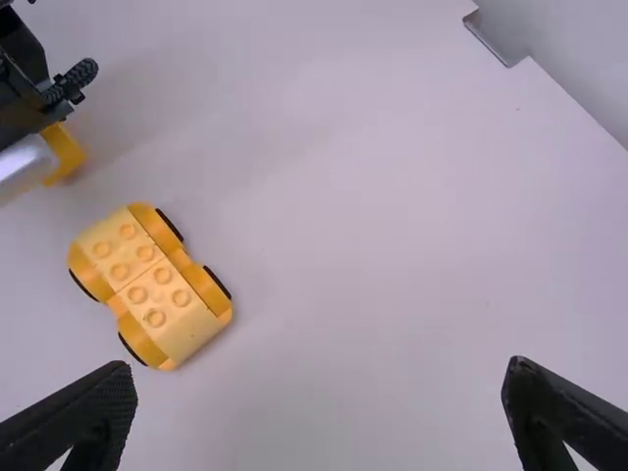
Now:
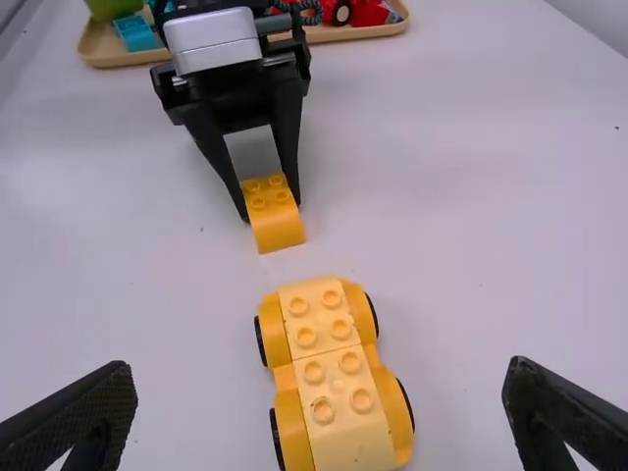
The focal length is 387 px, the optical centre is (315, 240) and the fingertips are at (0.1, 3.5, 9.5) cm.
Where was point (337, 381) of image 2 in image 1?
[157, 292]
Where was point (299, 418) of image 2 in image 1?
[140, 330]
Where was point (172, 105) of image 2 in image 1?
out of view
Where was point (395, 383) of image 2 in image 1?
[203, 271]
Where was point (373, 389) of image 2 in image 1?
[186, 285]
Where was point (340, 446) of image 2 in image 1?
[177, 333]
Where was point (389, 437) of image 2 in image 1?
[209, 311]
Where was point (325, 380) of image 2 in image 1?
[147, 296]
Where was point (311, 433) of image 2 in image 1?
[152, 335]
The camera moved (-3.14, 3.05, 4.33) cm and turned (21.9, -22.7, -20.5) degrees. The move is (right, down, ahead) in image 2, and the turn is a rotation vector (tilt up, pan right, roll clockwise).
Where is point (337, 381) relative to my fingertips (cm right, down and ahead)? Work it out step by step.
Match in image 1: (157, 292)
Lens distortion: small
Without the rotation = (157, 292) rotated by (-21.9, 22.7, 20.5) degrees = (274, 409)
Shift in x = 274 − 337 = -63 px
Pixels from centre = 274 − 315 = -41 px
Depth = (focal length × move right − pixels from centre × move ahead) ÷ shift = (387 × (-3.14) − (-41) × 4.33) ÷ (-63) = (-1215.18 − (-177.53)) ÷ (-63) = -1037.65 ÷ (-63) = 16.5 cm
Right of the camera = (x − centre x) × depth ÷ focal length = (337 − 315) × 16.5 ÷ 387 = 0.9 cm
Down from the camera = (y − centre y) × depth ÷ focal length = (381 − 240) × 16.5 ÷ 387 = 6.0 cm
Offset = (right, down, depth) − fingertips = (0.9, 6.0, 16.5) − (0.1, 3.5, 9.5) = (0.8, 2.5, 7.0) cm
Would the fingertips close on that exact spot? no
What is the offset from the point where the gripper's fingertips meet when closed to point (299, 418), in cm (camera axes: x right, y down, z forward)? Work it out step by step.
Match in image 1: (140, 330)
Lens distortion: small
Without the rotation = (140, 330) rotated by (-21.9, 22.7, 20.5) degrees = (243, 440)
Shift in x = 243 − 299 = -56 px
Pixels from centre = 243 − 315 = -72 px
Depth = (focal length × move right − pixels from centre × move ahead) ÷ shift = (387 × (-3.14) − (-72) × 4.33) ÷ (-56) = (-1215.18 − (-311.76)) ÷ (-56) = -903.42 ÷ (-56) = 16.1 cm
Right of the camera = (x − centre x) × depth ÷ focal length = (299 − 315) × 16.1 ÷ 387 = -0.7 cm
Down from the camera = (y − centre y) × depth ÷ focal length = (418 − 240) × 16.1 ÷ 387 = 7.4 cm
Offset = (right, down, depth) − fingertips = (-0.7, 7.4, 16.1) − (0.1, 3.5, 9.5) = (-0.8, 3.9, 6.6) cm
Would the fingertips close on that exact spot? no
